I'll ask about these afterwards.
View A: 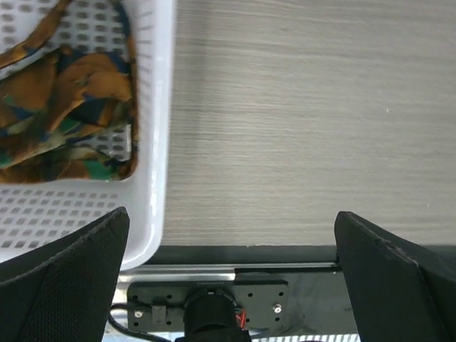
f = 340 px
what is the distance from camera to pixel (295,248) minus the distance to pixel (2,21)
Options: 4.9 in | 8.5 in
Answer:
4.9 in
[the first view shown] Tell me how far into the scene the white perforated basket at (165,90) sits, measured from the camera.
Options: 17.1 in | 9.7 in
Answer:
9.7 in
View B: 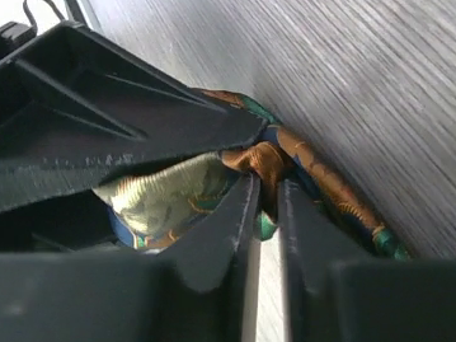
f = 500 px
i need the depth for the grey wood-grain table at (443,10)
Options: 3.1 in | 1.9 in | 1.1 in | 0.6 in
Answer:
3.1 in
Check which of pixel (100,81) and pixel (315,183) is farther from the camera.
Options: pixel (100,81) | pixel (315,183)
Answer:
pixel (100,81)
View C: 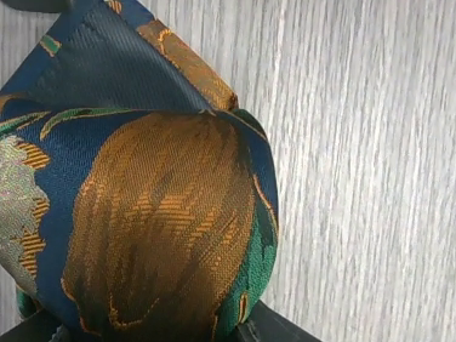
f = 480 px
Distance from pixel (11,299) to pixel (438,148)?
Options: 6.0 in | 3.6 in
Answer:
6.0 in
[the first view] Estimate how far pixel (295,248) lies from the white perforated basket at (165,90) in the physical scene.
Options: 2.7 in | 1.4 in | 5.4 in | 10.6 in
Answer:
10.6 in
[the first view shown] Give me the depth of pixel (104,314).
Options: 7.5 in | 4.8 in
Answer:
4.8 in
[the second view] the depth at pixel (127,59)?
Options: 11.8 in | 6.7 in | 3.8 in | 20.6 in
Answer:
6.7 in
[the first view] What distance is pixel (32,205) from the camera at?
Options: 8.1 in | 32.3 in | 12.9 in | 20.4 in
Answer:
12.9 in
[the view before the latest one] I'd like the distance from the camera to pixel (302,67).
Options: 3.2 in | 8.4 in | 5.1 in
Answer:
5.1 in
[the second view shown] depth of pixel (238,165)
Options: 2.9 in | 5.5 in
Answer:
5.5 in
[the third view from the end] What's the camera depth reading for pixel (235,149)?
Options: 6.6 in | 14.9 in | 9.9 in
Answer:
14.9 in
